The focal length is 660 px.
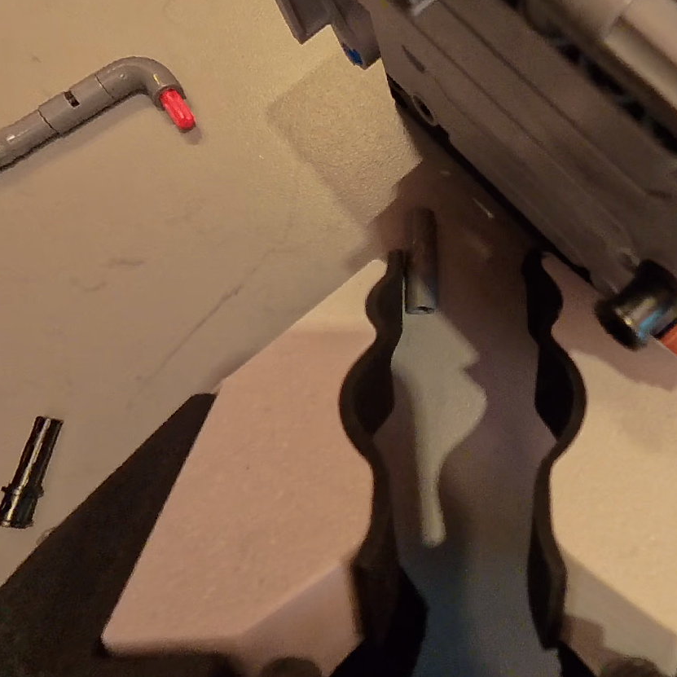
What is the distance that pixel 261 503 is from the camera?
0.08 m

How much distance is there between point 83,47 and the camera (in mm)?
191

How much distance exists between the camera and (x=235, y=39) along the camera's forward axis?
0.18m

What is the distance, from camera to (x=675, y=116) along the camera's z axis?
48 millimetres

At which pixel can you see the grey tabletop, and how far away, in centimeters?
(40, 218), 18.1 centimeters

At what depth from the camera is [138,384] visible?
16.5 cm

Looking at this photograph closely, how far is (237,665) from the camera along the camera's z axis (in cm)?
6.6
